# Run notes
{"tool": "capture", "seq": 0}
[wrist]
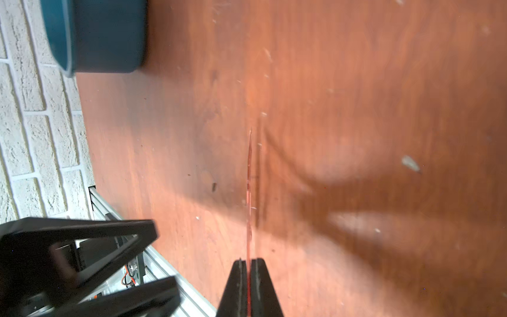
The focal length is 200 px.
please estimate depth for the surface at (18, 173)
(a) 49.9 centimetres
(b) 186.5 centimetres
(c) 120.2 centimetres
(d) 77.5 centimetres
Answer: (a) 49.9 centimetres
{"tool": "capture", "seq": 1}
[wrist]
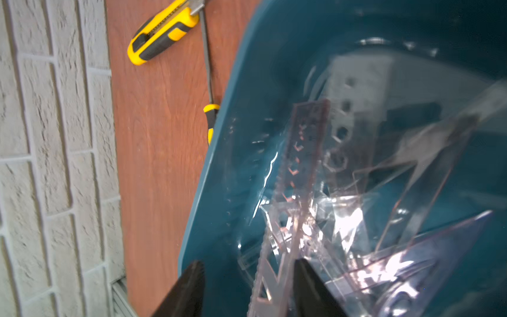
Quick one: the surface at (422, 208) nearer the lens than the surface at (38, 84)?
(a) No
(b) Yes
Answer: (b) Yes
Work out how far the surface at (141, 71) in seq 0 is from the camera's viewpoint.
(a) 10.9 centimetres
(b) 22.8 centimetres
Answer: (b) 22.8 centimetres
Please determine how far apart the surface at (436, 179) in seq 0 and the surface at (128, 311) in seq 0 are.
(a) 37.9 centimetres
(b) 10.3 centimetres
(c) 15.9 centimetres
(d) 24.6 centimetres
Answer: (c) 15.9 centimetres
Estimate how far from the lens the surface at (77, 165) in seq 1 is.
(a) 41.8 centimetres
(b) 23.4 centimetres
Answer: (a) 41.8 centimetres
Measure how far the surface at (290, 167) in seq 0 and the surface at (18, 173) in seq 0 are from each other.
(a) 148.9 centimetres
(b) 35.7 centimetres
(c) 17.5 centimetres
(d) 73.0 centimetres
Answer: (d) 73.0 centimetres
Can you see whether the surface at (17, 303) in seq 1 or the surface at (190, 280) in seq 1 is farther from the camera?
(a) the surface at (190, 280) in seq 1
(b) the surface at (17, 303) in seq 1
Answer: (b) the surface at (17, 303) in seq 1
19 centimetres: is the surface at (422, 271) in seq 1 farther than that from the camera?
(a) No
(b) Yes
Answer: (a) No
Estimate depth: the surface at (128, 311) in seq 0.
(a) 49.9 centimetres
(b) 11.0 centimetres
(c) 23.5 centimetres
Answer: (b) 11.0 centimetres
